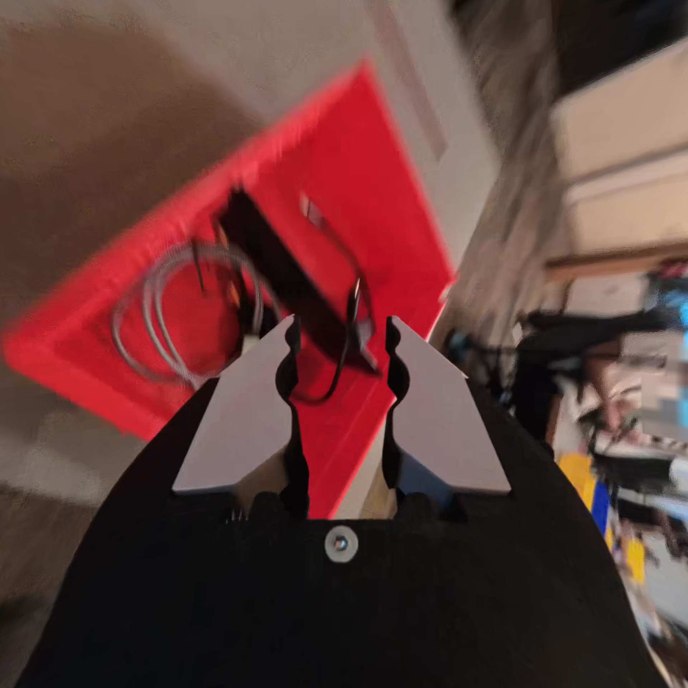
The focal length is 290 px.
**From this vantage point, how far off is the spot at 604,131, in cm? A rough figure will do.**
298 cm

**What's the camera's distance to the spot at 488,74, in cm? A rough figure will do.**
204 cm

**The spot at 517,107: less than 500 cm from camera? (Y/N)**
Y

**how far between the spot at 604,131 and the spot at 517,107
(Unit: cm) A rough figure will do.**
138 cm

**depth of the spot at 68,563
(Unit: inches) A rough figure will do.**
10 in

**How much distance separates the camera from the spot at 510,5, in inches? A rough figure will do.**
87 in

